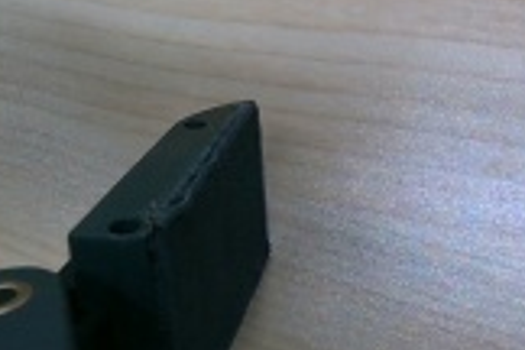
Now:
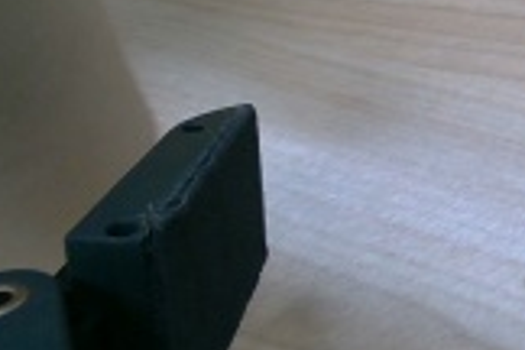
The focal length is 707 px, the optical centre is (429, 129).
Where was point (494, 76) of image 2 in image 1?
[435, 221]
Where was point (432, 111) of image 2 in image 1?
[355, 273]
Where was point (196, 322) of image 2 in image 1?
on the gripper
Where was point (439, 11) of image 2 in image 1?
[369, 124]
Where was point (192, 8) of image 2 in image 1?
[58, 114]
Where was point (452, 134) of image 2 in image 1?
[378, 307]
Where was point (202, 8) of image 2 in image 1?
[71, 114]
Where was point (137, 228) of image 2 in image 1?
on the gripper
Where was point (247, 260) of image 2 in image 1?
on the gripper
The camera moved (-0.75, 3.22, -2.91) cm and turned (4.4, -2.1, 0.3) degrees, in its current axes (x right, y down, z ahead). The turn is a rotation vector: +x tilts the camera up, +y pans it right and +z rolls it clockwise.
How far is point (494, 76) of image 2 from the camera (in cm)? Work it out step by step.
Match in image 1: (435, 221)
Lens distortion: small
Corrected for the turn = (435, 221) rotated by (-4.4, 2.1, -0.3) degrees = (462, 277)
Shift in y = 277 - 76 = 201 px
Pixels from centre = 277 - 129 = 148 px
Depth = (focal length · move down - pixels from centre · move ahead) / shift = (707 · 3.22 - 148 · (-2.91)) / 201 = (2276.54 - (-430.68)) / 201 = 2707.22 / 201 = 13.5 cm
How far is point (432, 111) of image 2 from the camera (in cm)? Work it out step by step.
Match in image 1: (355, 273)
Lens distortion: small
Corrected for the turn = (355, 273) rotated by (-4.4, 2.1, -0.3) degrees = (381, 330)
Shift in y = 330 - 111 = 219 px
Pixels from centre = 330 - 129 = 201 px
Depth = (focal length · move down - pixels from centre · move ahead) / shift = (707 · 3.22 - 201 · (-2.91)) / 219 = (2276.54 - (-584.91)) / 219 = 2861.45 / 219 = 13.1 cm
